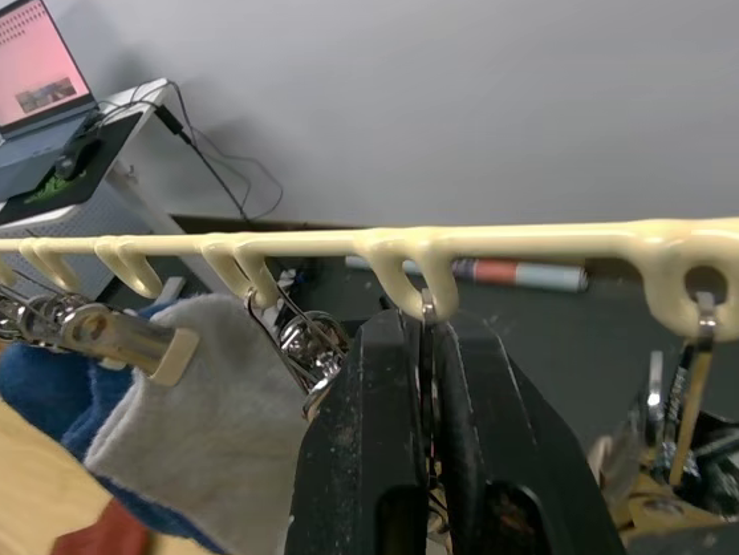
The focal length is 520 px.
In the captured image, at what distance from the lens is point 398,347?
7.8cm

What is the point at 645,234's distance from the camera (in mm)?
71

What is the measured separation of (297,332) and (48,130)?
4.291 ft

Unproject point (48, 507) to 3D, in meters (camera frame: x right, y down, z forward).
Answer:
(-0.260, 0.186, 0.421)

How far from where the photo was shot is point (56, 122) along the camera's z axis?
1.17 metres

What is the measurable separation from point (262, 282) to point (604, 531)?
0.08m

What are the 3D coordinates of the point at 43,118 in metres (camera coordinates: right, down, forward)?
(-0.758, -0.369, 1.196)

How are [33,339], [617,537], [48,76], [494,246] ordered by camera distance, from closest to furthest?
[617,537], [494,246], [33,339], [48,76]

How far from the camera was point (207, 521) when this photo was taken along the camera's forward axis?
0.676 feet

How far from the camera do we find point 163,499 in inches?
7.40

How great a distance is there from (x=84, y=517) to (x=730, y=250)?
1.529ft

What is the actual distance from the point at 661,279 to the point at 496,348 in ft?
0.08

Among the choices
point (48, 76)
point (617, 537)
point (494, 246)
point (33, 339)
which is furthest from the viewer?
point (48, 76)

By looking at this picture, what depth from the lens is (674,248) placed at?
0.226 ft

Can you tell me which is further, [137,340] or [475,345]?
[137,340]

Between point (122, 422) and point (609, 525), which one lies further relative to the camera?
point (122, 422)

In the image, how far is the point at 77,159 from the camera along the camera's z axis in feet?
3.14

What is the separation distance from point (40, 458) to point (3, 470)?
0.04 meters

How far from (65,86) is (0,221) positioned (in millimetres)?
354

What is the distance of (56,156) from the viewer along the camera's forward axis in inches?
40.60

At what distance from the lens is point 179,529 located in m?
0.22

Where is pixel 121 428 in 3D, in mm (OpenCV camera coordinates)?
(-77, 47, 162)

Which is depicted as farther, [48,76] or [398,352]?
[48,76]
